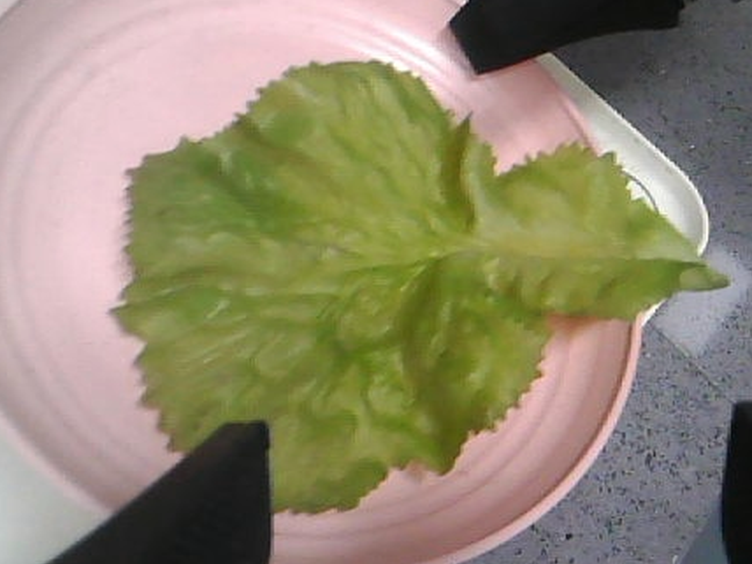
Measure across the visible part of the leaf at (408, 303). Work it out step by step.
True size ~ 12.0 cm
Opposite edges: (263, 88), (491, 426)
Apparent size = sqrt((491 - 263)**2 + (426 - 88)**2) = 408 px
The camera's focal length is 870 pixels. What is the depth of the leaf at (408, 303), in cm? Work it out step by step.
Distance from the camera = focal length * true size / apparent size = 870 * 12.0 / 408 = 25.6 cm
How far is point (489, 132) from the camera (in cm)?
32.2
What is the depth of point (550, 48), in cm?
29.4
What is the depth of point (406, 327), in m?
0.252
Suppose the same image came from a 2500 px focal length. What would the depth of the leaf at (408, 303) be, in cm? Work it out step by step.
Distance from the camera = focal length * true size / apparent size = 2500 * 12.0 / 408 = 73.5 cm
